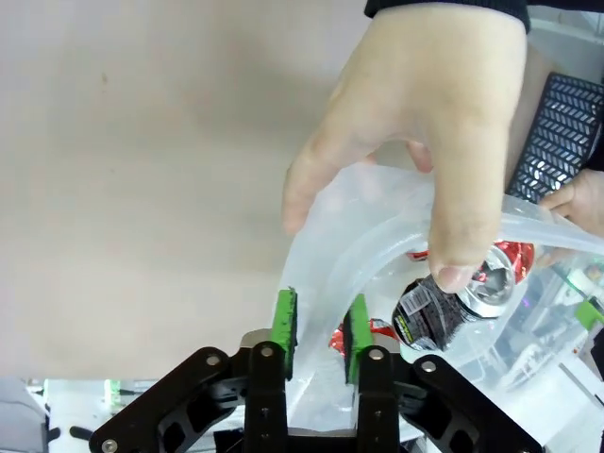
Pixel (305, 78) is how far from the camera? About 32.1 cm.
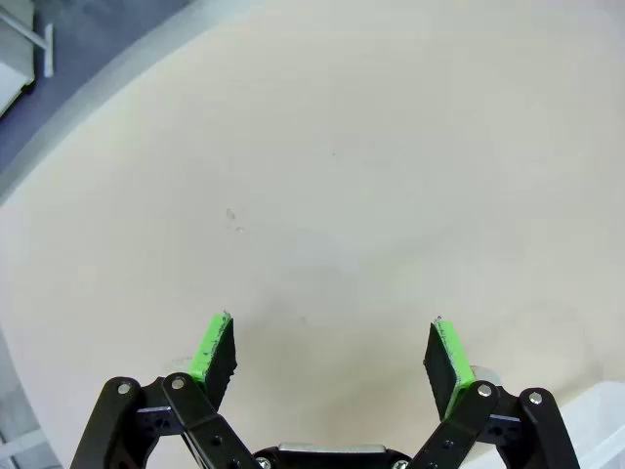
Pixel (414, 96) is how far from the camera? About 24.2 cm.
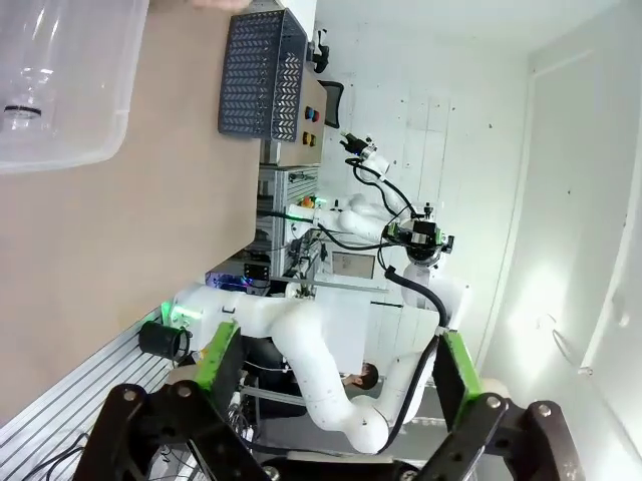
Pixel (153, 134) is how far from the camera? About 53.0 cm.
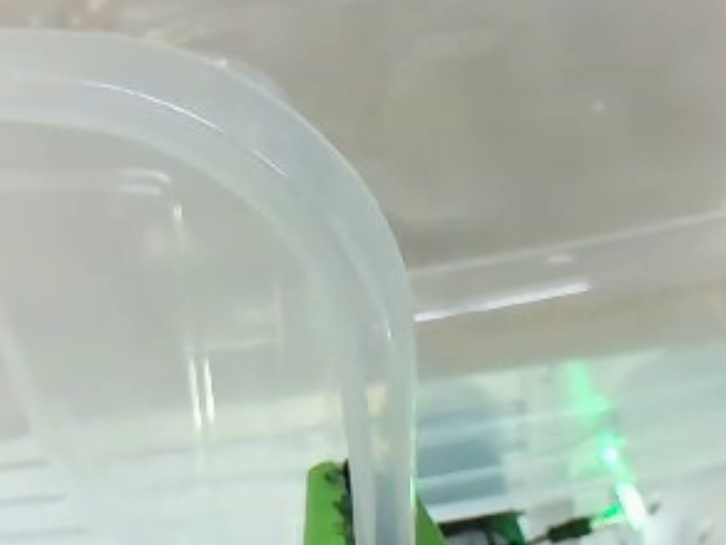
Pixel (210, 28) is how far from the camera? About 32.4 cm.
